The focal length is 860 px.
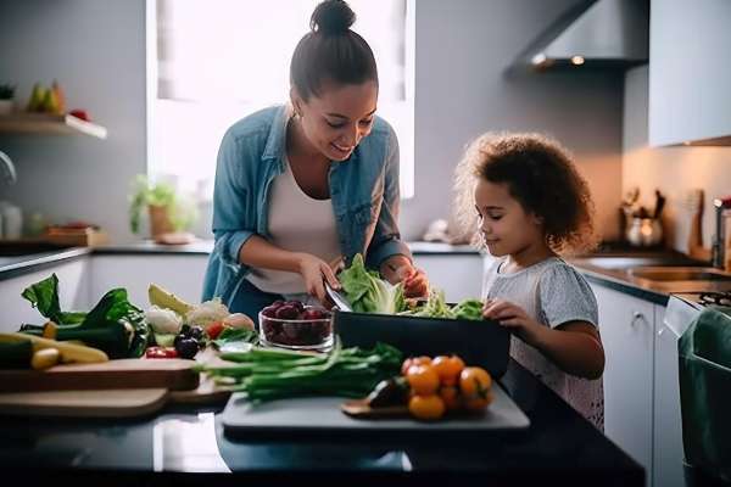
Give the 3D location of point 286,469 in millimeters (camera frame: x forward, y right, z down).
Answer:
(892, -81, 233)

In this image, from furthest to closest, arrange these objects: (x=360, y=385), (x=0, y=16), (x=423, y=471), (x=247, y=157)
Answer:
(x=0, y=16), (x=247, y=157), (x=360, y=385), (x=423, y=471)

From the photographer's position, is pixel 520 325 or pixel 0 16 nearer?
pixel 520 325

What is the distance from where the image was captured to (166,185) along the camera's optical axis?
406cm

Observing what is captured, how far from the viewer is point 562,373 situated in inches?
62.8

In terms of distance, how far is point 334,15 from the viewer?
1.80 m

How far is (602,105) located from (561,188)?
2712 mm

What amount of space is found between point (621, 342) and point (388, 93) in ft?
6.69

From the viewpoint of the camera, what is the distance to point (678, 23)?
9.31 ft

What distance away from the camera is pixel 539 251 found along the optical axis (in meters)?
1.76

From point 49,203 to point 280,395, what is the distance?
11.2ft

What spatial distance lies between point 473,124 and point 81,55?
76.8 inches

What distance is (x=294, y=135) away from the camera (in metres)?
2.10

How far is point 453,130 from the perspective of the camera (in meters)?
4.32

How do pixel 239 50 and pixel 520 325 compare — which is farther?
pixel 239 50

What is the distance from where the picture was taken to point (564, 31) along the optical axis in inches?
138

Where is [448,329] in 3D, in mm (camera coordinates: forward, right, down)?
(1221, 118, 121)

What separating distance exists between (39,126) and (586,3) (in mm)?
2454

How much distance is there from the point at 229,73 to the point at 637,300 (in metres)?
2.49

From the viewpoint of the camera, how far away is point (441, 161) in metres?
4.33

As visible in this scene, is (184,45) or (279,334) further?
(184,45)

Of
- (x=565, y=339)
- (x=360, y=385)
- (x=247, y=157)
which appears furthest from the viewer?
(x=247, y=157)

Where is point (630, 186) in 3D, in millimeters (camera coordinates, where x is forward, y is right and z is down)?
(4191, 1286, -275)
